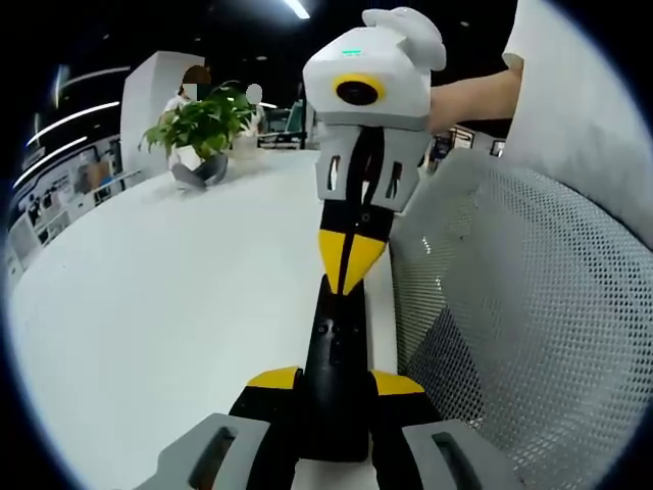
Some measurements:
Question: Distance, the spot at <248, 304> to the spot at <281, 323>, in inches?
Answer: Roughly 1.4 inches.

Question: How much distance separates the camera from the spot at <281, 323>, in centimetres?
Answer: Roughly 15.7 centimetres.

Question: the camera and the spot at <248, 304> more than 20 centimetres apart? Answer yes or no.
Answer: no

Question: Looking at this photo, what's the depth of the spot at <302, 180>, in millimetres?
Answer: About 541 millimetres from the camera.

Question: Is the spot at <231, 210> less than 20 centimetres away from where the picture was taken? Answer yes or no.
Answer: no

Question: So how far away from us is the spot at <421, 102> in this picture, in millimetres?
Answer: Roughly 87 millimetres from the viewpoint.

